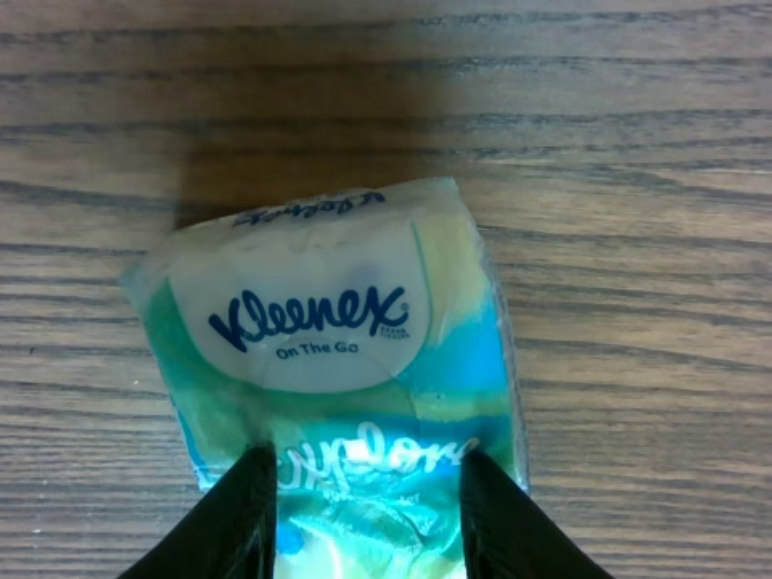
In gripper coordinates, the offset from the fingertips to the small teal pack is 0.9 cm left, 3.8 cm up and 0.4 cm back.
